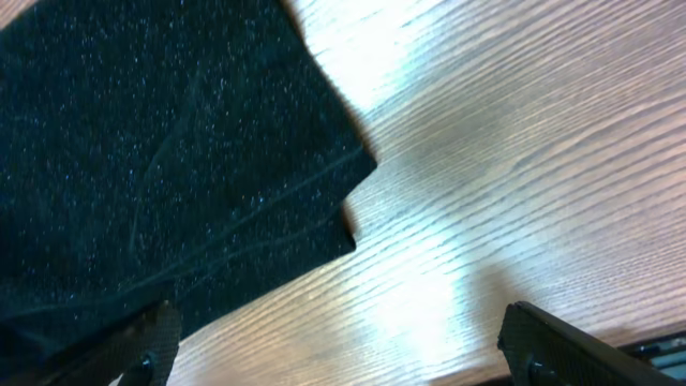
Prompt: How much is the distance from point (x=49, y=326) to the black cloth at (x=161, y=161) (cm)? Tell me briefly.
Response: Straight-line distance, point (x=49, y=326) to the black cloth at (x=161, y=161): 28.6 cm.

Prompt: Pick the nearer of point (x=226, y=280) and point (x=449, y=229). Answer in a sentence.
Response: The nearer to the camera, of point (x=226, y=280) and point (x=449, y=229), is point (x=449, y=229).

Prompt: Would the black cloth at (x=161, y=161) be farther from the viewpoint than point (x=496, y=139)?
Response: yes

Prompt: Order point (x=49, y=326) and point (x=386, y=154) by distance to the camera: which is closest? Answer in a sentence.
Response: In the depth comparison of point (x=49, y=326) and point (x=386, y=154), the closer one is point (x=386, y=154).

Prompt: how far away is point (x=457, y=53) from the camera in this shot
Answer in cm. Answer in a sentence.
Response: Judging by eye, point (x=457, y=53) is 25.8 cm from the camera.

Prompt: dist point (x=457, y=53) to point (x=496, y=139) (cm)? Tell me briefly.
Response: Straight-line distance, point (x=457, y=53) to point (x=496, y=139): 7.4 cm.

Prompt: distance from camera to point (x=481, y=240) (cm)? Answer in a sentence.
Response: From the lens, point (x=481, y=240) is about 30.1 cm away.

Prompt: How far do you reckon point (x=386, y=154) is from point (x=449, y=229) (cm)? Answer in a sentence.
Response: Measured in 3D, the distance from point (x=386, y=154) to point (x=449, y=229) is 8.6 cm.

